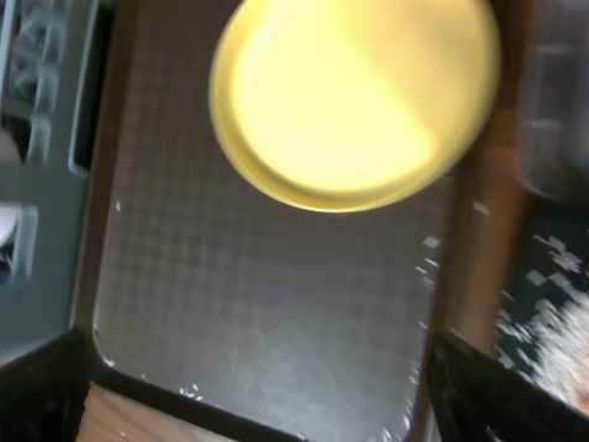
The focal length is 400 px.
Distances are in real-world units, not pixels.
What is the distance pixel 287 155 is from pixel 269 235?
6.1 cm

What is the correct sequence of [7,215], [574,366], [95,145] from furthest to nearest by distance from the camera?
[95,145]
[7,215]
[574,366]

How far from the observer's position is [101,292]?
341mm

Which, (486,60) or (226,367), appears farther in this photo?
(226,367)

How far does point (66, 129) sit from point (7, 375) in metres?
0.291

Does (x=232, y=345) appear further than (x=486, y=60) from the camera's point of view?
Yes

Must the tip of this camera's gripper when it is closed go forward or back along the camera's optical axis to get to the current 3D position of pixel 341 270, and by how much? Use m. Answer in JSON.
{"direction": "forward", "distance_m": 0.193}

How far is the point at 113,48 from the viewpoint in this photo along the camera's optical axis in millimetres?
331

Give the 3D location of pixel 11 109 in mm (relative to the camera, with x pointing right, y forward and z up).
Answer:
(-203, 264, 80)

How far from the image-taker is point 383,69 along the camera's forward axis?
0.922 ft

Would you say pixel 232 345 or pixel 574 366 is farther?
pixel 232 345

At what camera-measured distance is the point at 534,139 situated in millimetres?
258

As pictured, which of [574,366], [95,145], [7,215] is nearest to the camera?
[574,366]

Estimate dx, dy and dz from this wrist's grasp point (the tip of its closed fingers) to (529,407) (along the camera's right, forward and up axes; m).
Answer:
(0.051, -0.020, 0.002)

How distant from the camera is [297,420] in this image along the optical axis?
0.294 metres

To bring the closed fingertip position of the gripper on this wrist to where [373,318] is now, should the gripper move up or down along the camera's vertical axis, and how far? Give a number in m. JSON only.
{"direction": "down", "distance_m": 0.033}

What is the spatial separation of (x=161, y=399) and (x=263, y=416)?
0.292 ft

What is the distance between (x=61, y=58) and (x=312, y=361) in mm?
302

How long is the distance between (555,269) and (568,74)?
11.7cm

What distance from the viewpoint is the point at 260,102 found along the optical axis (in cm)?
30.2

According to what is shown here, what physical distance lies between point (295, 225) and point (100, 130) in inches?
7.51

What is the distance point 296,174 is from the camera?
0.295 m

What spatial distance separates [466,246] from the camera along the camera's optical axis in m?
0.266

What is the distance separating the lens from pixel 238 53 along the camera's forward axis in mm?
299

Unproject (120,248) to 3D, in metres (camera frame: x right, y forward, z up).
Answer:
(-0.152, 0.336, -0.024)

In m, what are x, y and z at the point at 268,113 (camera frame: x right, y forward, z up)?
(-0.021, 0.301, 0.081)

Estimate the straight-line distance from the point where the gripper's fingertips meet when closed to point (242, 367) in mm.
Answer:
228
